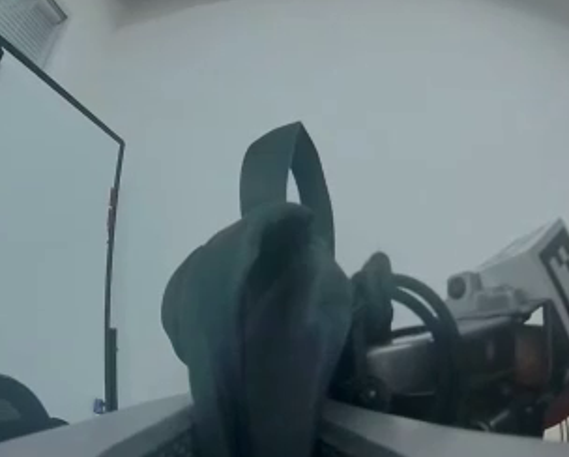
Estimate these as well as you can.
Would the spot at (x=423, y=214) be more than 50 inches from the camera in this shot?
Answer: No
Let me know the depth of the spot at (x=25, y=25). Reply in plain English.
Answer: The distance between the lens and the spot at (x=25, y=25) is 26.8 inches.
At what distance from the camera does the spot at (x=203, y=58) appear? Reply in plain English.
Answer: The spot at (x=203, y=58) sits 45.2 inches from the camera.
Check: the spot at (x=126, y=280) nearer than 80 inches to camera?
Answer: Yes
